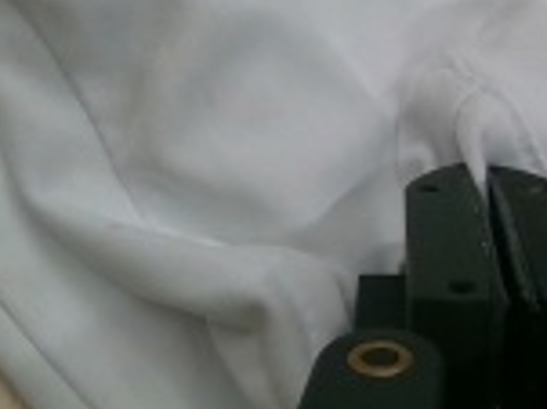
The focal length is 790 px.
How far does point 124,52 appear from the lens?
9.8 cm

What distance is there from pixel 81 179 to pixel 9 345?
20mm

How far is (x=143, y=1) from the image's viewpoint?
0.10 meters

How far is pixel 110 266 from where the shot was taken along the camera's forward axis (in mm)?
89

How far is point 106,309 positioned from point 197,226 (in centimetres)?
1.4

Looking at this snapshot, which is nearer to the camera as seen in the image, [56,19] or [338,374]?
[338,374]

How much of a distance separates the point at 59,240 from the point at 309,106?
1.34 inches

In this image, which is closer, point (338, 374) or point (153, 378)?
point (338, 374)

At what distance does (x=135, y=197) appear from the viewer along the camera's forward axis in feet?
0.31

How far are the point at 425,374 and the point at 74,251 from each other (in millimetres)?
43

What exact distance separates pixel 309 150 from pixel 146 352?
0.03 meters

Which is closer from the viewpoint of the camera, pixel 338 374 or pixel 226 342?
pixel 338 374

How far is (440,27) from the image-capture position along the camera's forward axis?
12.0cm

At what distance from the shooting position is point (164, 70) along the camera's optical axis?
98mm

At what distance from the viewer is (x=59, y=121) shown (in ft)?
0.31

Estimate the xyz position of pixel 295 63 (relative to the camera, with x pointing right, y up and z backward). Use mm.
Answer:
(3, 18, -103)

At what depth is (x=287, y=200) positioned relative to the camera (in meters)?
0.10

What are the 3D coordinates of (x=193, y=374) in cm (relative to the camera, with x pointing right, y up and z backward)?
(-0.8, -1.9, -9.0)

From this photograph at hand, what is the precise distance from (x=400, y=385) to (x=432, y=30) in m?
0.07

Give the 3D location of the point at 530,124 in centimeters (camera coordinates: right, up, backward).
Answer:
(3.6, 1.1, -10.7)

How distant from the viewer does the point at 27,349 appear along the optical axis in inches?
3.24
